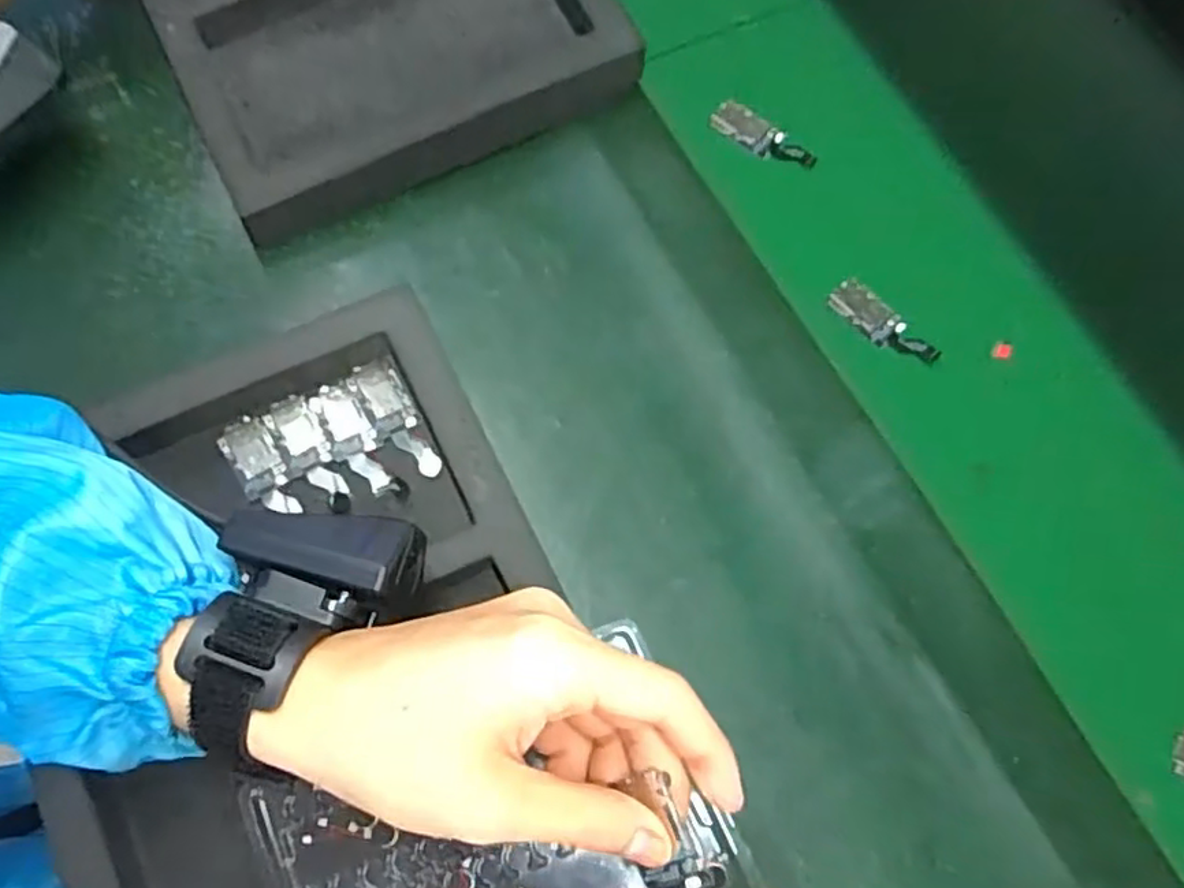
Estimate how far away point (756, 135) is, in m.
0.447
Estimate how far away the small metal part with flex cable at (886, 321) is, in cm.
41.5
